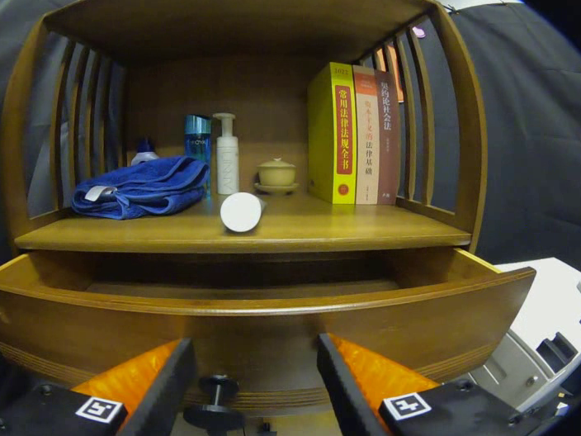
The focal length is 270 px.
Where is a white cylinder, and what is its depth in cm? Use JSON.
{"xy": [242, 212], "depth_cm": 23.1}
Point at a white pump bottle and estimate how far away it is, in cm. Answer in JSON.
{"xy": [226, 154], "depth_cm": 49.2}
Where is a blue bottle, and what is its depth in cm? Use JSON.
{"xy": [197, 137], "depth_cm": 45.8}
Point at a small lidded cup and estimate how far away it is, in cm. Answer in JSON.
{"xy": [276, 173], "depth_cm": 47.2}
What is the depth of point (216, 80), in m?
0.468
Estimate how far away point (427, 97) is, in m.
0.274
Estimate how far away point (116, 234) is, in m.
0.245
